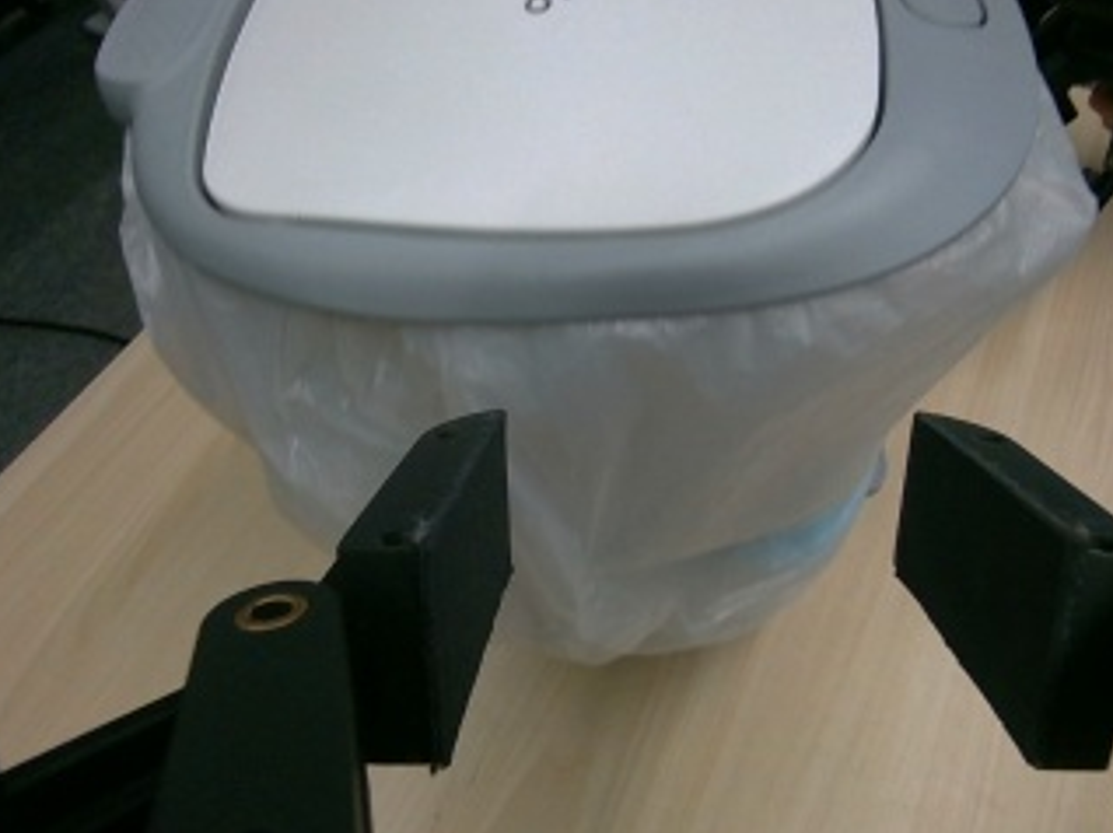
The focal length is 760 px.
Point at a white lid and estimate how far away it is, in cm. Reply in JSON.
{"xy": [519, 113], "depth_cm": 15.9}
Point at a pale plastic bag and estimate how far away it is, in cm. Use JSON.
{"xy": [698, 425], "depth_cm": 16.1}
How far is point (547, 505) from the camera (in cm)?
17.3
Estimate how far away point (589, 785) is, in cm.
32.0
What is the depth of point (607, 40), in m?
0.17
